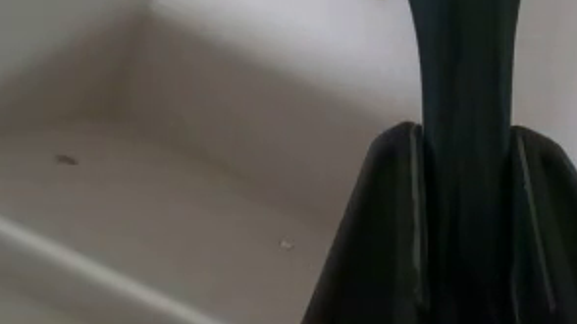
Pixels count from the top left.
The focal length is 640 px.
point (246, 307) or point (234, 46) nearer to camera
Pretty sure it's point (246, 307).
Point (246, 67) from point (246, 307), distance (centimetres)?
Around 14.3 cm.
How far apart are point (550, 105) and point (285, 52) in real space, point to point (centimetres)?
roughly 13.4 cm
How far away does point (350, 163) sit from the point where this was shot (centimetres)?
Roughly 32.3 cm.
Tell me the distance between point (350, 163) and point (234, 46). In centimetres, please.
Roughly 8.2 cm.
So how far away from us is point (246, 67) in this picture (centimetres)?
It's 33.2 cm away.
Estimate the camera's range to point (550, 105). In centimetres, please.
Somewhere near 30.0 cm.
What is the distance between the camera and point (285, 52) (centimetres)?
Approximately 32.6 cm.
